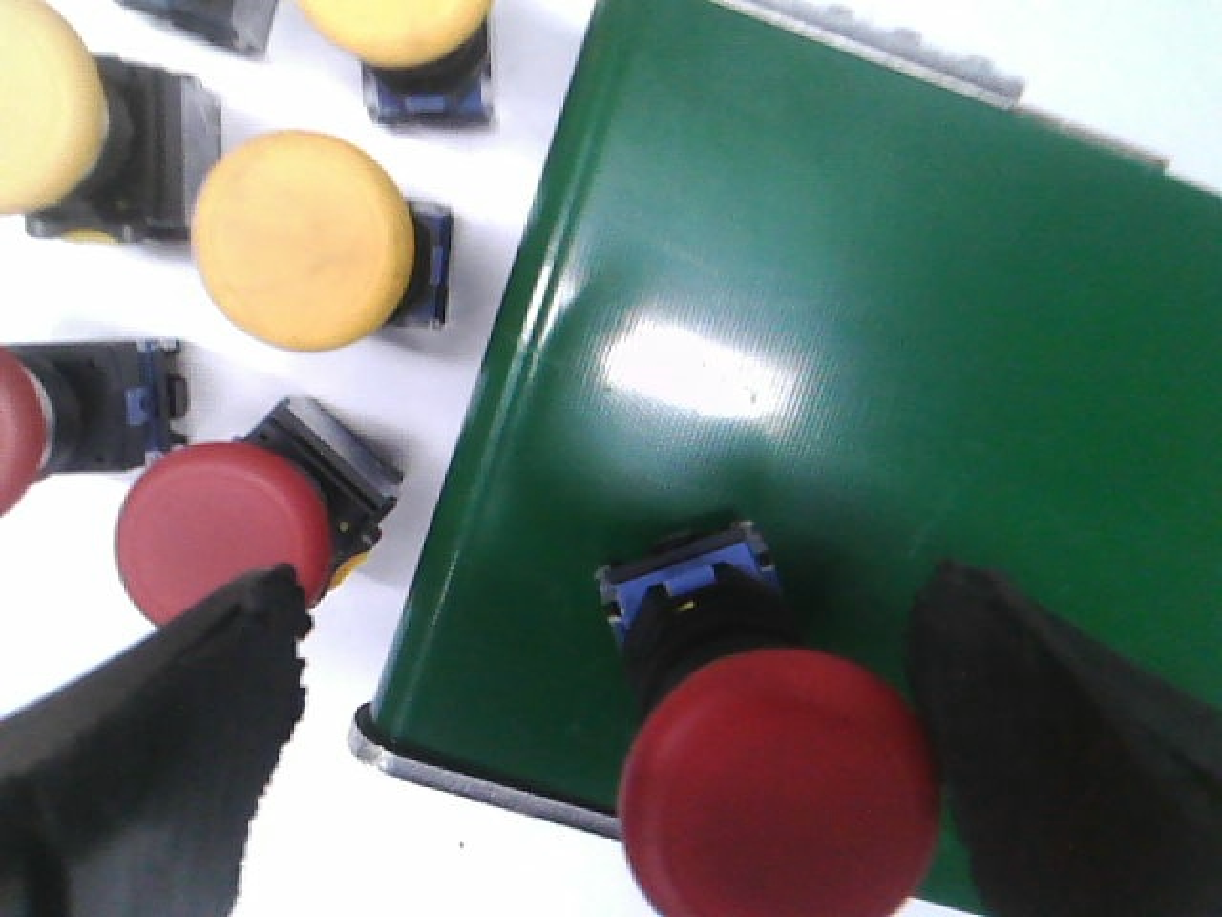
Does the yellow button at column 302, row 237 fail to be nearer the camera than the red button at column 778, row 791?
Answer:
yes
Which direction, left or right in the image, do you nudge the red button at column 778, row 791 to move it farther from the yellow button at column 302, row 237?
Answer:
right
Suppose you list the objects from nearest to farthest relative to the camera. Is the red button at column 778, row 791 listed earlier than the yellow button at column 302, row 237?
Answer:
yes
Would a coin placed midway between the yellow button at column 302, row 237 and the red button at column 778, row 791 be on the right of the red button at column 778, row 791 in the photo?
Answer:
no
